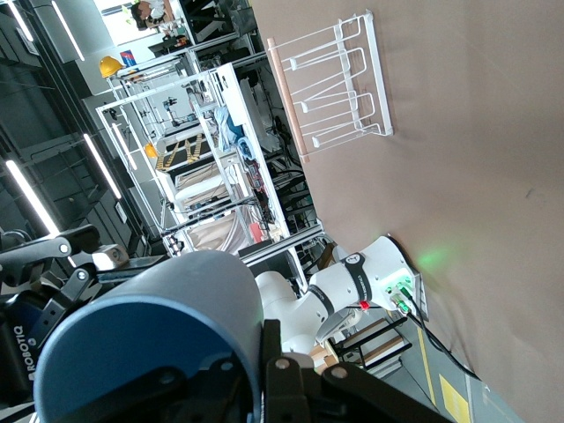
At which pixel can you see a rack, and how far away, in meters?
(374,80), 0.698 m

